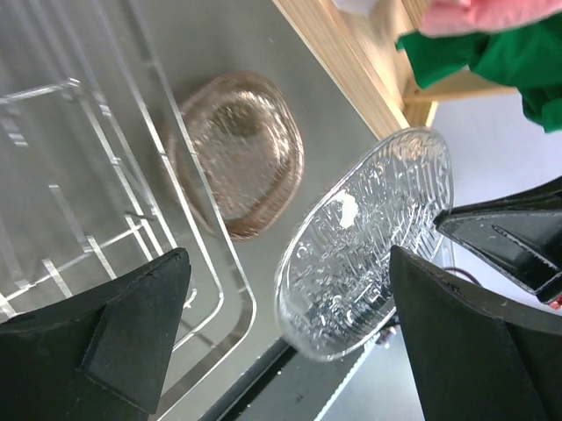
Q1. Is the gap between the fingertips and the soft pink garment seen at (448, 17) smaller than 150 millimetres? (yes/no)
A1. no

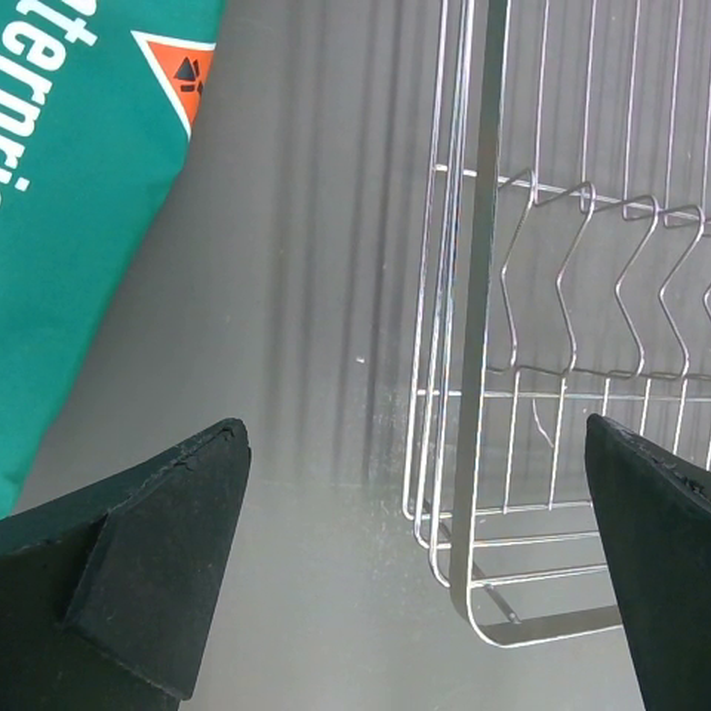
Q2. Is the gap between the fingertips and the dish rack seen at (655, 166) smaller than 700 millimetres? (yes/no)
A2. yes

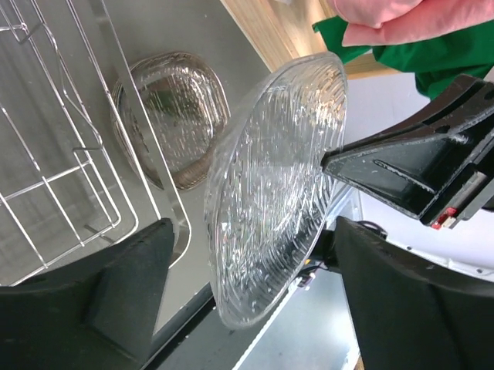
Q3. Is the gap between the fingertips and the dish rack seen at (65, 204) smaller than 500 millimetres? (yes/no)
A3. yes

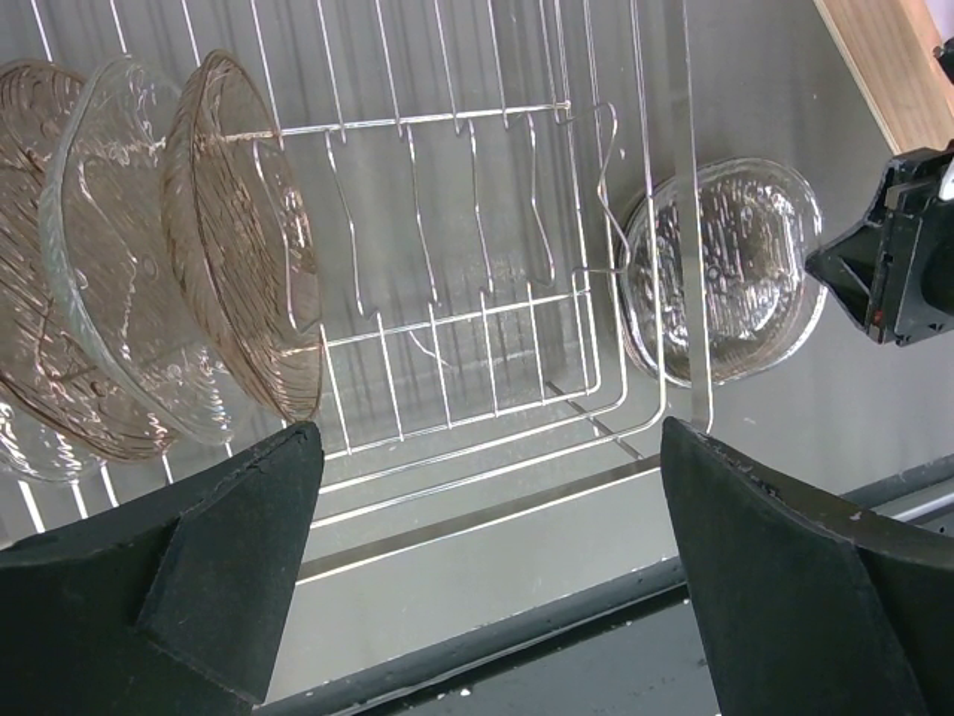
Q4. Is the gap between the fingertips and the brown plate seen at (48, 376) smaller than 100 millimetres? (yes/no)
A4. no

